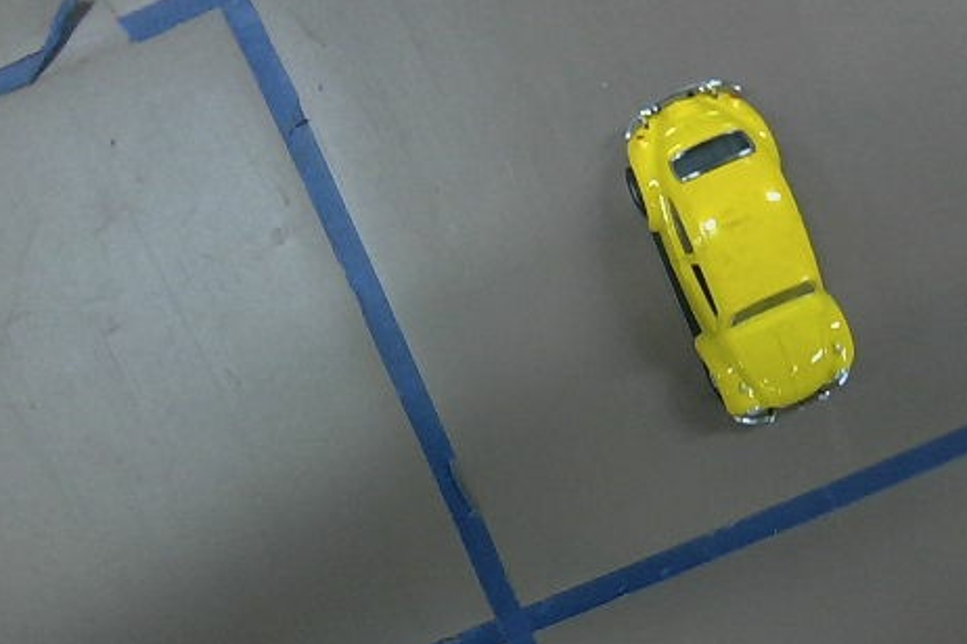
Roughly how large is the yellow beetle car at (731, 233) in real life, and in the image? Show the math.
Physical span ≈ 11.0 cm
Edges: (672, 95), (803, 403)
Span in pixels = √((803 - 672)² + (403 - 95)²) = 335 px
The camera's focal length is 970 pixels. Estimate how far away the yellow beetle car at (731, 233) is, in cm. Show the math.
Distance = focal length · physical span / span in pixels = 970 · 11.0 / 335 = 31.9 cm
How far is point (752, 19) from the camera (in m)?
0.321
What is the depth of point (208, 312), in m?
0.332
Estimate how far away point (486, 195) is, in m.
0.328
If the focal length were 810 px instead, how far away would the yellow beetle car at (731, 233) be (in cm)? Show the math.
Distance = focal length · physical span / span in pixels = 810 · 11.0 / 335 = 26.6 cm
